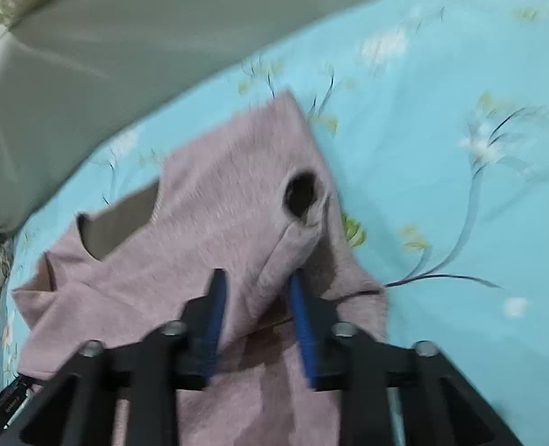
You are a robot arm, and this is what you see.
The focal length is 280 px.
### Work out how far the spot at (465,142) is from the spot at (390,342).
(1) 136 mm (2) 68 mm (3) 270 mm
1

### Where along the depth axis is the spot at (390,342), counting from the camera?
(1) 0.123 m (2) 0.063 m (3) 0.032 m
1

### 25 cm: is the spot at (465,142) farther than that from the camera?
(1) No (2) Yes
1

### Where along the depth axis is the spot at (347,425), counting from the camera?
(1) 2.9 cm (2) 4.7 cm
2

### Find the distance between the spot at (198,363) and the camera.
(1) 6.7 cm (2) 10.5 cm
1

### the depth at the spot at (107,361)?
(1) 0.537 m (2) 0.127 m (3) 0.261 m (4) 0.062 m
4

